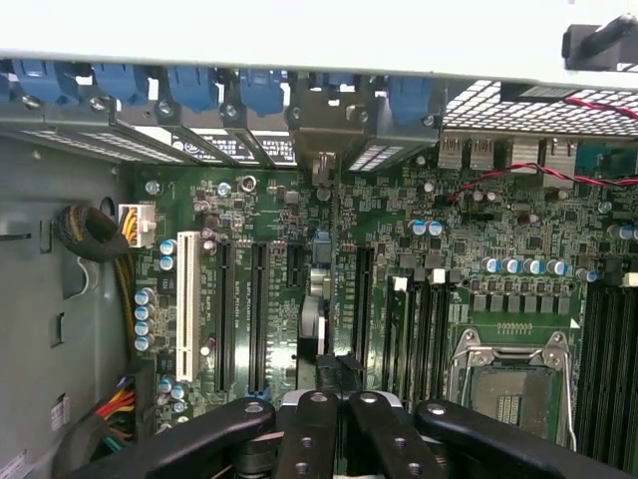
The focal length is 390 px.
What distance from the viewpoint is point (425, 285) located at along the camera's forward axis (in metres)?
0.233

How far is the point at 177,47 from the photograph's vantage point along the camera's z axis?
0.079 m

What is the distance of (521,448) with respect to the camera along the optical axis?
78 millimetres

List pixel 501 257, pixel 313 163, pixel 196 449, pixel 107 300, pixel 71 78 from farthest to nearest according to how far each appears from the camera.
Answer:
pixel 501 257 > pixel 107 300 > pixel 313 163 > pixel 71 78 > pixel 196 449

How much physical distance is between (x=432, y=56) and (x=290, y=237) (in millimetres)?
161

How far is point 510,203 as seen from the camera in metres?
0.234

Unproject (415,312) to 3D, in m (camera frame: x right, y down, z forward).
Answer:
(0.058, 0.041, 0.236)

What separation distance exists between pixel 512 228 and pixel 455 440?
0.179m

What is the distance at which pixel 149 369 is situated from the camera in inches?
8.92

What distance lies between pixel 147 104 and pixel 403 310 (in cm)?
17.5

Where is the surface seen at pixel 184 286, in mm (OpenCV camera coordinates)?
(-75, 24, 222)

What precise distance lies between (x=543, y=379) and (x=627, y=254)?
0.092 m

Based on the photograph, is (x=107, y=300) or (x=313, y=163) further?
(x=107, y=300)

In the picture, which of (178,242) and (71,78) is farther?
(178,242)

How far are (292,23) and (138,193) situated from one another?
7.12 inches

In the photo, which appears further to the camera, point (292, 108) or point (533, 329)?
point (533, 329)

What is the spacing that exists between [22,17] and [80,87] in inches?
1.56

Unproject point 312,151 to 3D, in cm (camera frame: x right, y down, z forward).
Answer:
(-0.2, -3.7, 15.6)

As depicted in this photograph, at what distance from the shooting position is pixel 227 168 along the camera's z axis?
22.9cm

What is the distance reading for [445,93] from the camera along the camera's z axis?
0.393ft

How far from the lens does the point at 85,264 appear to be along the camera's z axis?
0.188 metres

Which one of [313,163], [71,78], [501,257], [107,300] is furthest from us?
[501,257]

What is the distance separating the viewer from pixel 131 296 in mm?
230
